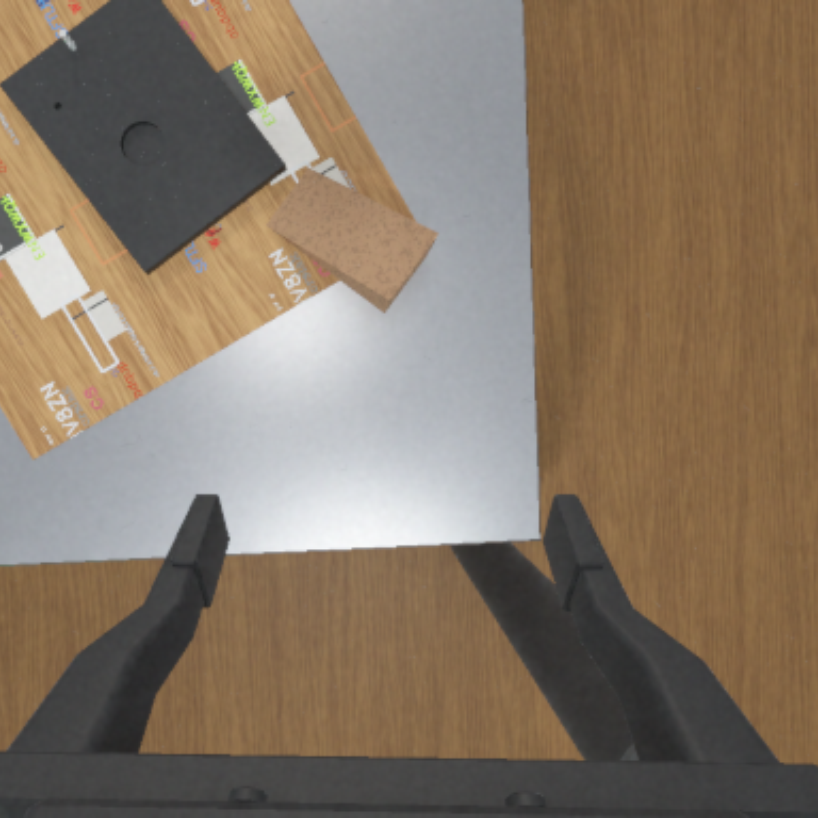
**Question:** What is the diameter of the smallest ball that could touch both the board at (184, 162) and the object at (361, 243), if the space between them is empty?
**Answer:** 11 millimeters

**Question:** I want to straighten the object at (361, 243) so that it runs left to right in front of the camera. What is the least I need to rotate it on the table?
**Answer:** 36 degrees

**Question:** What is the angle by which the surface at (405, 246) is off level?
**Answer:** 28 degrees

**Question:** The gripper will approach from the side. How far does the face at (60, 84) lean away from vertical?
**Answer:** 90 degrees

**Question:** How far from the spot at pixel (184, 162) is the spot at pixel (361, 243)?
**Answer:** 138 millimeters

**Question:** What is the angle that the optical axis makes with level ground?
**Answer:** 84 degrees

